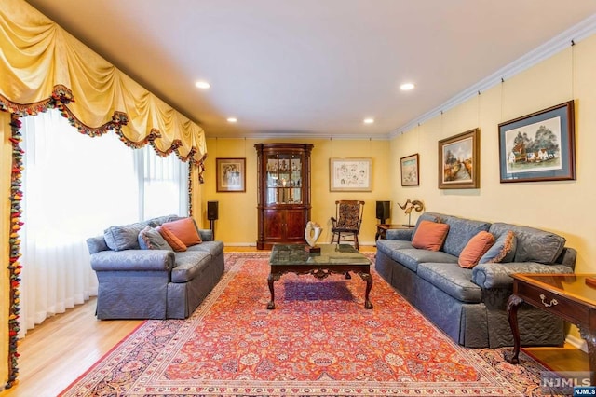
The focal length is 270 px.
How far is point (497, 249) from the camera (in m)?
2.383
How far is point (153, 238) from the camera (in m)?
2.900
